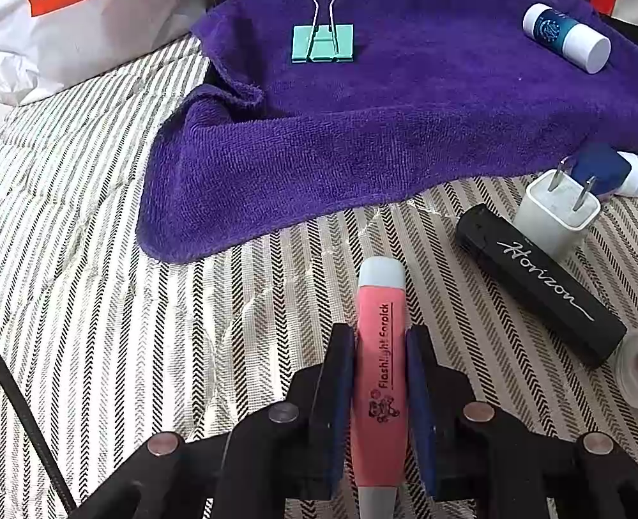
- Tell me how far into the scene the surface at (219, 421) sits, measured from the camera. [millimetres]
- Roughly 117 millimetres.
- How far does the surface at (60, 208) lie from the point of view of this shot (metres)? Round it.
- Roughly 0.19 metres.
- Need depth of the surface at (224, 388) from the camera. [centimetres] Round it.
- Roughly 12 centimetres.
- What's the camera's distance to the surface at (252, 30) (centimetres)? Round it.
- Roughly 26 centimetres.
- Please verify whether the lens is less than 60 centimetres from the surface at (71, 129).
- Yep.
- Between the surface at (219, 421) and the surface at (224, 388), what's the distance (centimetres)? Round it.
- Roughly 1 centimetre.
